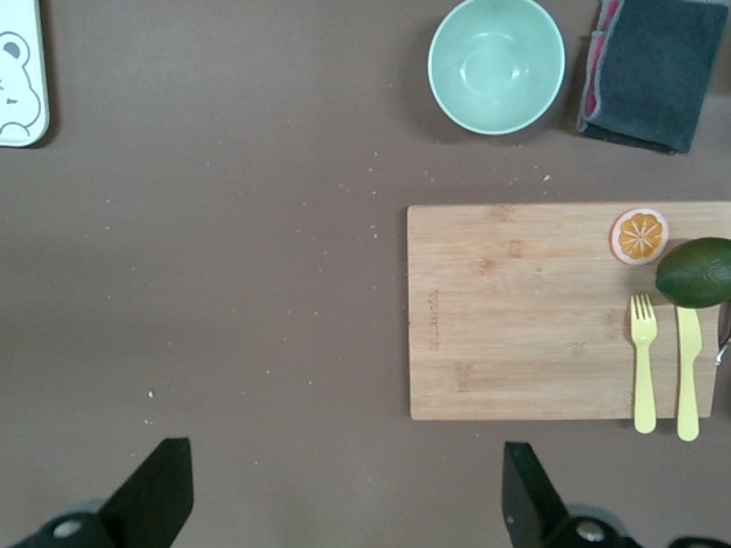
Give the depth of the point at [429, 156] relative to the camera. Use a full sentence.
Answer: The distance between the lens and the point at [429, 156] is 531 mm.
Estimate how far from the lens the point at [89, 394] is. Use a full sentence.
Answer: The point at [89, 394] appears at a camera distance of 631 mm.
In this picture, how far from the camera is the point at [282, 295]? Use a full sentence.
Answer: Judging by eye, the point at [282, 295] is 581 mm from the camera.
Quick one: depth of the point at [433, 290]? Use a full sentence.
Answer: The distance from the camera to the point at [433, 290] comes out to 550 mm.
